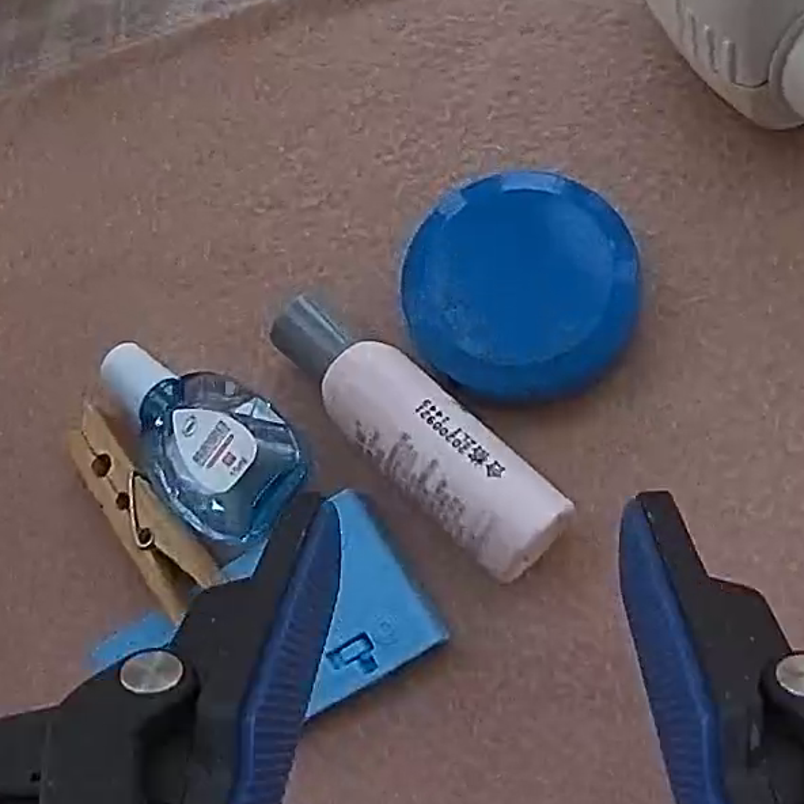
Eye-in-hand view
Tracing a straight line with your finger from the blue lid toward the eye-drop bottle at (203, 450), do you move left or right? left
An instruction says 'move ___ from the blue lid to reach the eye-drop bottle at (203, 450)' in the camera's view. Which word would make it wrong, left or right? right
